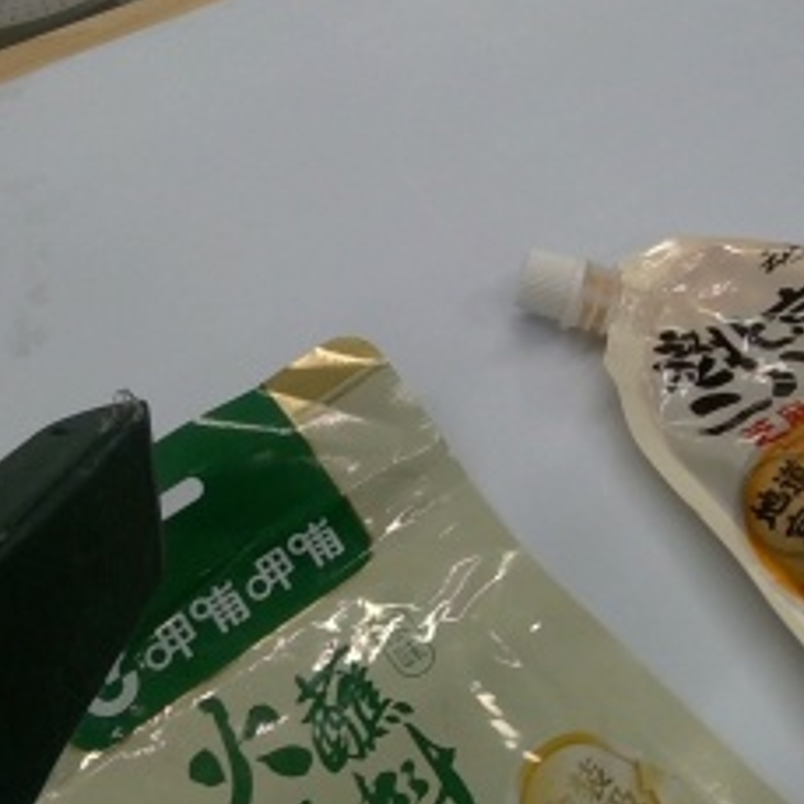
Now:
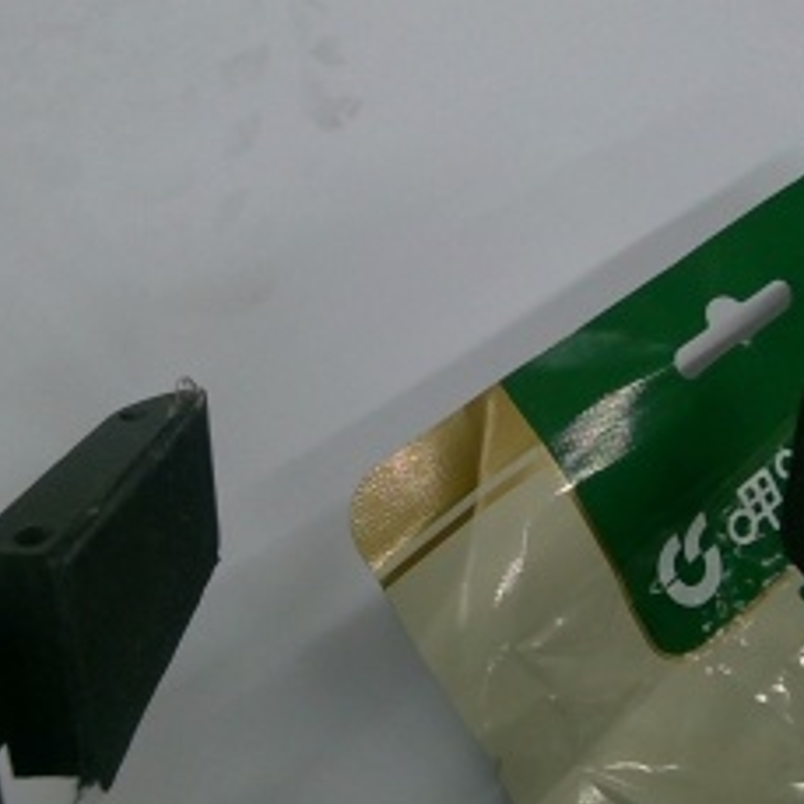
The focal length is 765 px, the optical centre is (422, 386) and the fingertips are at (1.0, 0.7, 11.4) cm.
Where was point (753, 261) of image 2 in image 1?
[186, 458]
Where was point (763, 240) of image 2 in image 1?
[198, 442]
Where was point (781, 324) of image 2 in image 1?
[191, 510]
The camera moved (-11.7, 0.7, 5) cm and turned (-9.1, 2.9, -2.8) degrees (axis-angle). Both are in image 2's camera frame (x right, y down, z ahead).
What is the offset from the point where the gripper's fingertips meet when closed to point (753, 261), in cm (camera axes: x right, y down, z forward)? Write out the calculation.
Match in image 1: (186, 458)
Lens distortion: small
Without the rotation = (186, 458) rotated by (9.1, -2.9, 2.8) degrees = (143, 324)
Shift in x = 143 - 753 = -610 px
Pixels from centre = 143 - 422 = -279 px
Depth = (focal length × move right - pixels from centre × move ahead) / shift = (765 × (-11.7) - (-279) × 5) / (-610) = (-8950.5 - (-1395)) / (-610) = -7555.5 / (-610) = 12.4 cm
Right of the camera = (x - centre x) × depth / focal length = (753 - 422) × 12.4 / 765 = 5.4 cm
Down from the camera = (y - centre y) × depth / focal length = (261 - 386) × 12.4 / 765 = -2.0 cm
From the fingertips = (right, down, depth) - fingertips = (5.4, -2.0, 12.4) - (1.0, 0.7, 11.4) = (4.4, -2.7, 1.0) cm
Between the fingers? no
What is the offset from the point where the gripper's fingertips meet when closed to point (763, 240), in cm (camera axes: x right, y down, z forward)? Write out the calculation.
Match in image 1: (198, 442)
Lens distortion: small
Without the rotation = (198, 442) rotated by (9.1, -2.9, 2.8) degrees = (155, 308)
Shift in x = 155 - 763 = -608 px
Pixels from centre = 155 - 422 = -267 px
Depth = (focal length × move right - pixels from centre × move ahead) / shift = (765 × (-11.7) - (-267) × 5) / (-608) = (-8950.5 - (-1335)) / (-608) = -7615.5 / (-608) = 12.5 cm
Right of the camera = (x - centre x) × depth / focal length = (763 - 422) × 12.5 / 765 = 5.6 cm
Down from the camera = (y - centre y) × depth / focal length = (240 - 386) × 12.5 / 765 = -2.4 cm
From the fingertips = (right, down, depth) - fingertips = (5.6, -2.4, 12.5) - (1.0, 0.7, 11.4) = (4.6, -3.1, 1.1) cm
Between the fingers? no
